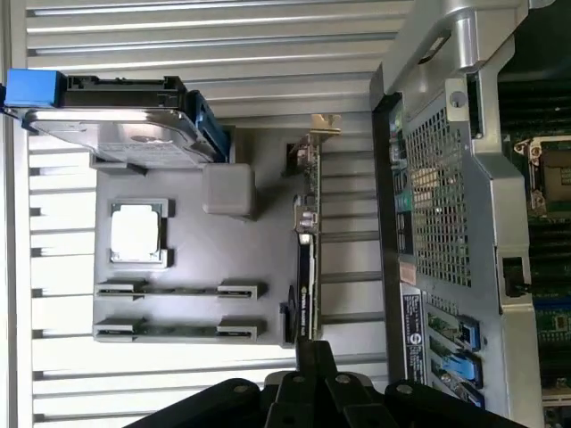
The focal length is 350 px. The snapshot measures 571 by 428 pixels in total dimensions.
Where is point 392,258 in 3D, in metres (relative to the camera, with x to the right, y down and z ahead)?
(0.100, 0.037, 0.326)

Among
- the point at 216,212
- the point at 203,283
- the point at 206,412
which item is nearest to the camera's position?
the point at 206,412

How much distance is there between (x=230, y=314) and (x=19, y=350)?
212 mm

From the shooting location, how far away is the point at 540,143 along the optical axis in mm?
327

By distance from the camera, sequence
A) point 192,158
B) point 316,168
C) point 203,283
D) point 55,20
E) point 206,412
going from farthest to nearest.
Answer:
point 55,20, point 203,283, point 192,158, point 316,168, point 206,412

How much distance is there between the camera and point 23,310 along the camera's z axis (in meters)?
0.341

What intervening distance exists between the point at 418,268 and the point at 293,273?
99 millimetres

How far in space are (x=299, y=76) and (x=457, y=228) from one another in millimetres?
223

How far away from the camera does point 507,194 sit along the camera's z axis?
174mm

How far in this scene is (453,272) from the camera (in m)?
0.221

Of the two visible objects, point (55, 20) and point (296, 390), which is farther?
point (55, 20)

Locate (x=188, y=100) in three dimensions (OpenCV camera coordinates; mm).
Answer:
(-55, -68, 202)

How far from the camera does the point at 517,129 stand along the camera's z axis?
0.327 metres

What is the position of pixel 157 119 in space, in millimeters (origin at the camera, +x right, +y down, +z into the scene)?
(-72, -56, 198)

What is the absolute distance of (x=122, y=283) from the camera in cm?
31.4

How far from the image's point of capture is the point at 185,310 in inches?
13.07

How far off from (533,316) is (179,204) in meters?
0.285

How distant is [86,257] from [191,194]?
0.399ft

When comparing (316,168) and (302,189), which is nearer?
(316,168)

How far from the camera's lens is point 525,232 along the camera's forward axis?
0.173 meters

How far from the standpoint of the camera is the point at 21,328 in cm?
34.0

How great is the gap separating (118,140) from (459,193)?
22.1 centimetres

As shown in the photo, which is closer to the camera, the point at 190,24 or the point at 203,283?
the point at 203,283
